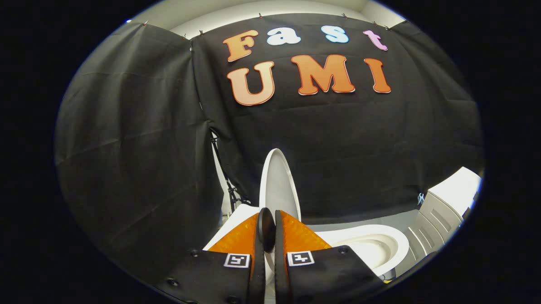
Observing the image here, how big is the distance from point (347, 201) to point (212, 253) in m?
1.396

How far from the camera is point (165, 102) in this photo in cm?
70.6

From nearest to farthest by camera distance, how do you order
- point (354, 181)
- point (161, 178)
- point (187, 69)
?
point (161, 178)
point (187, 69)
point (354, 181)

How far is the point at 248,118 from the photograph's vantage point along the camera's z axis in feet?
3.613

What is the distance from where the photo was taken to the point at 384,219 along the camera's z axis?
1.085 metres

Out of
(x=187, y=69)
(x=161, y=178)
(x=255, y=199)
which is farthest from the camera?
(x=255, y=199)

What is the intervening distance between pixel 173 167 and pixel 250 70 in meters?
0.934

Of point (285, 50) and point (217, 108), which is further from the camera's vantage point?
point (217, 108)

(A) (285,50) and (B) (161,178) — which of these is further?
(A) (285,50)

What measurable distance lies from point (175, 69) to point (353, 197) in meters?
1.859

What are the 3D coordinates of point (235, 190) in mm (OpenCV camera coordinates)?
(-366, 458, 1463)

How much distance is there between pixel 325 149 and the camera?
3.393 ft

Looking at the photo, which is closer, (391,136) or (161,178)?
(161,178)

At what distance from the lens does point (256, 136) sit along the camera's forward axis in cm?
115.0

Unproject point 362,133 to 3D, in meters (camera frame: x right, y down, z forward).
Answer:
(0.662, -0.153, 0.923)

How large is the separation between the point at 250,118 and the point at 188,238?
1.139m

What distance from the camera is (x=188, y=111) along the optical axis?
91.0cm

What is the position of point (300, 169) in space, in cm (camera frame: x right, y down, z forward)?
(24.1, 16.0, 115.1)

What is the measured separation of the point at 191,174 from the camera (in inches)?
36.49

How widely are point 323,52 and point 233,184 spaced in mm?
1566

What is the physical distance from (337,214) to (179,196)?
1.394 metres

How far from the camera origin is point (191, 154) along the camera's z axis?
94.5cm

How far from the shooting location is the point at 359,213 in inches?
46.45
